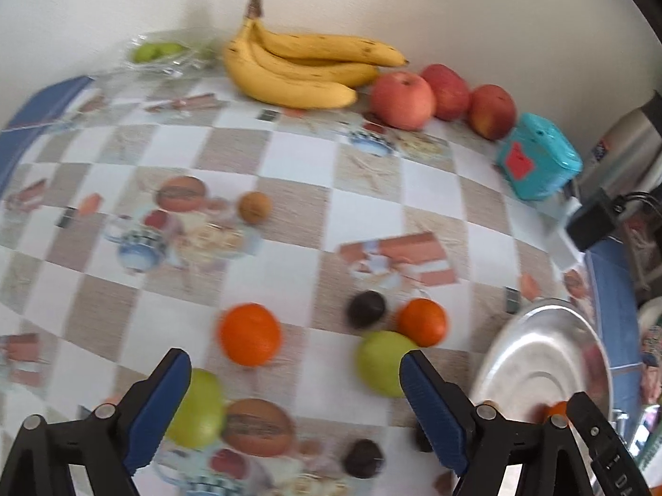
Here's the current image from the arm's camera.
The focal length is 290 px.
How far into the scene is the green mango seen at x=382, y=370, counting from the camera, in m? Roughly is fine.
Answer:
0.16
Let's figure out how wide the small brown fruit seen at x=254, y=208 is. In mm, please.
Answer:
27
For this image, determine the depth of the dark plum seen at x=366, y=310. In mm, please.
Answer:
182
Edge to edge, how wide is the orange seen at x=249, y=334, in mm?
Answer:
42
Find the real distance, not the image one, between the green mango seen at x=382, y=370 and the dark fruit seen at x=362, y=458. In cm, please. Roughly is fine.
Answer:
6
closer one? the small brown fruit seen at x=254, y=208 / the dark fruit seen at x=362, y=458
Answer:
dark fruit
